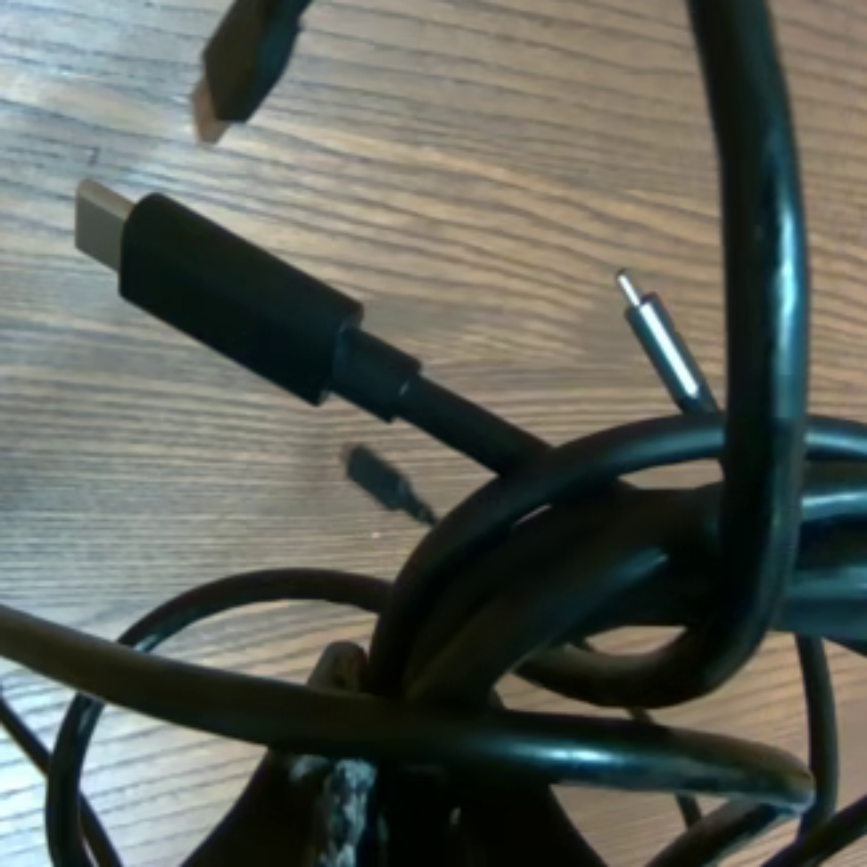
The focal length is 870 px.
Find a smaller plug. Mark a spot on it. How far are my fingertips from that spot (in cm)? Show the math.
Where the fingertips would meet: at (411, 694), depth ≈ 9.5 cm
Smaller plug: at (252, 52), depth ≈ 27.1 cm
Ahead = object depth - fingertip depth = 27.1 - 9.5 = 17.6 cm
Right of the fingertips ≈ -5.1 cm
Down from the fingertips ≈ -13.8 cm
Straight-line distance = √(ahead² + right² + down²) = √(17.6² + (-5.1)² + (-13.8)²) = 22.9 cm
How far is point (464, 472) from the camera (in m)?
0.340
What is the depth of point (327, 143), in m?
0.289
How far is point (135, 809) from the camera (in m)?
0.303
